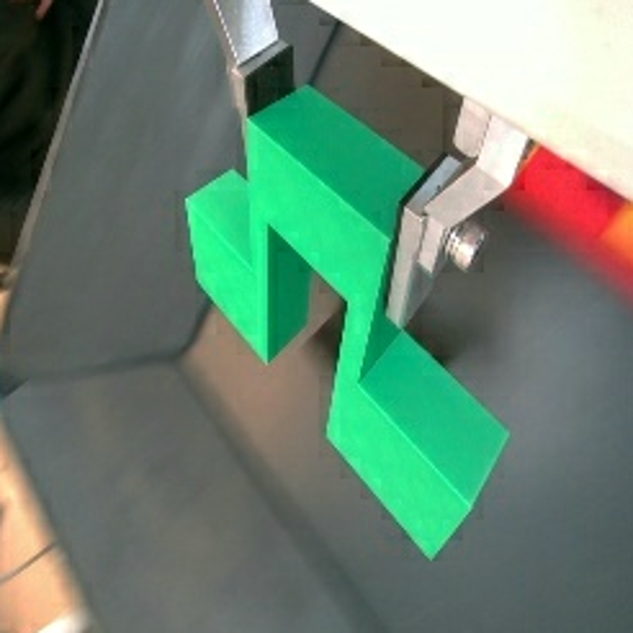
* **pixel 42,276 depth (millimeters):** 422
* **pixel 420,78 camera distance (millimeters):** 406
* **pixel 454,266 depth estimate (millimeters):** 395
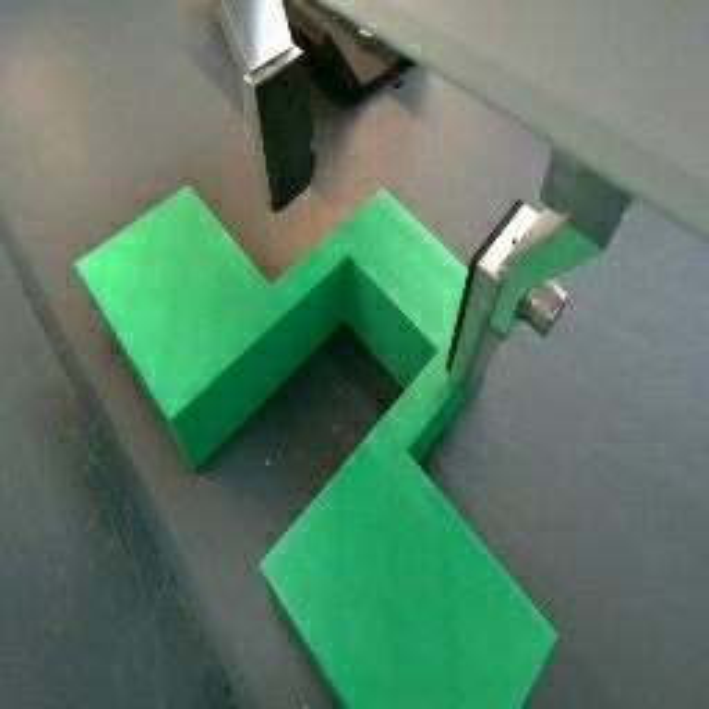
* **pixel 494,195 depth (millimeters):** 214
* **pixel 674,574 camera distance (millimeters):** 141
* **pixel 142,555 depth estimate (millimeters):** 127
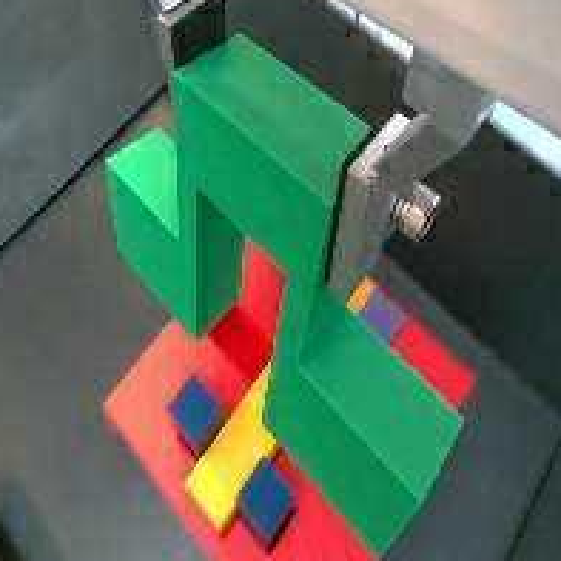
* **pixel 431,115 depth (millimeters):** 97
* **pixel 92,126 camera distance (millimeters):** 527
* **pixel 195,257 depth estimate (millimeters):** 181
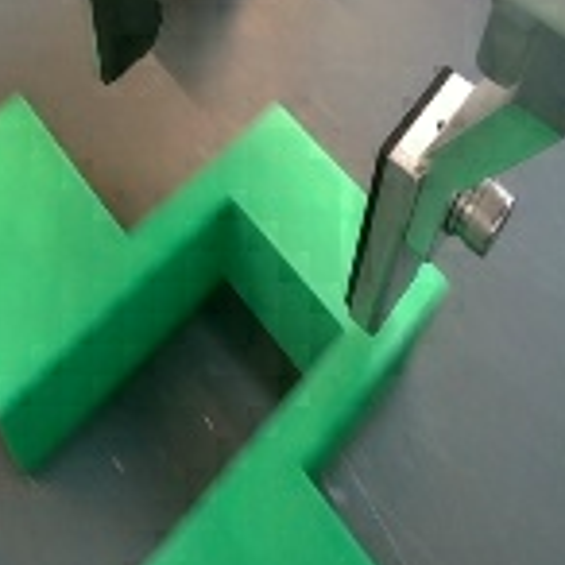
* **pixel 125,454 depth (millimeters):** 159
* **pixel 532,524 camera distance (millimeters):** 168
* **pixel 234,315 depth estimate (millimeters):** 181
